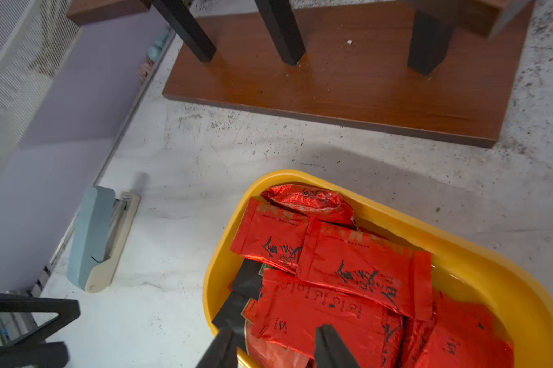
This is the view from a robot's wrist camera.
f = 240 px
- end effector to the red packet located at 321,204 axial: 121 mm
- side shift to align with the red tea bag located at 352,262: right: 64 mm
- the red packet located at 321,204 horizontal side vs hand: right
- end effector approach offset of the red tea bag located at 352,262: 96 mm
